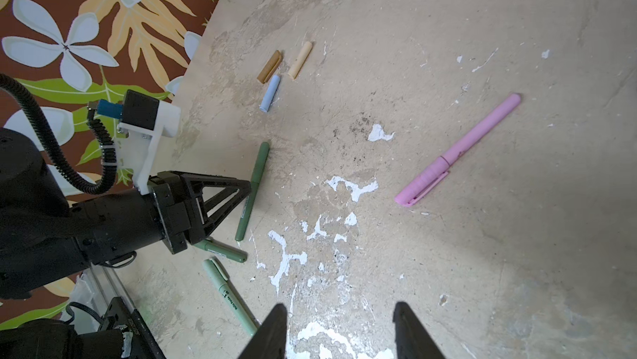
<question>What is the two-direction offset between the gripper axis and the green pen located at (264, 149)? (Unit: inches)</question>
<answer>4.1 in to the left, 1.3 in down</answer>
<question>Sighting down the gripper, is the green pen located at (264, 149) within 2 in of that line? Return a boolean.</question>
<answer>False</answer>
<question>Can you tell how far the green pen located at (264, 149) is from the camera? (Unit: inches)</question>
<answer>13.8 in</answer>
